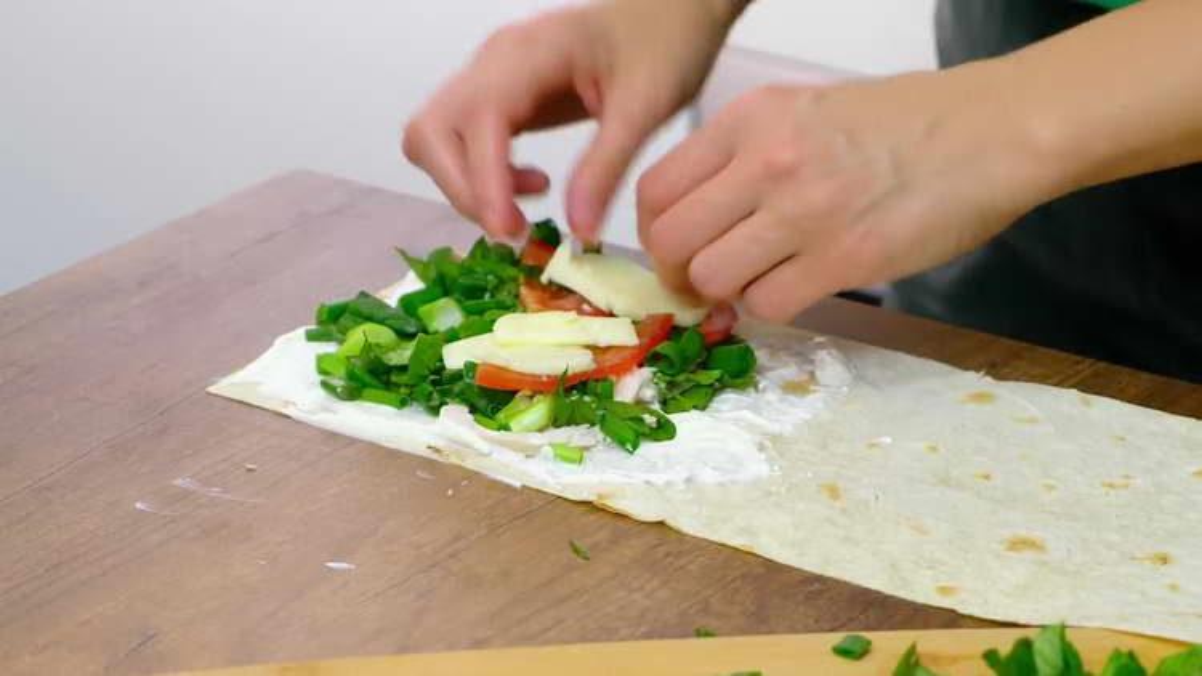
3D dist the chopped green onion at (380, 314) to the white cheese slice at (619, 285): 70 millimeters
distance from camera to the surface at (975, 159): 675 millimeters
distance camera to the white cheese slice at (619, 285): 745 millimeters
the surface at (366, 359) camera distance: 728 millimeters
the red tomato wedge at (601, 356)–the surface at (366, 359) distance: 66 millimeters
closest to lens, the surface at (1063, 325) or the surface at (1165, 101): the surface at (1165, 101)
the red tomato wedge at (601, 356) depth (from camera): 726 millimeters
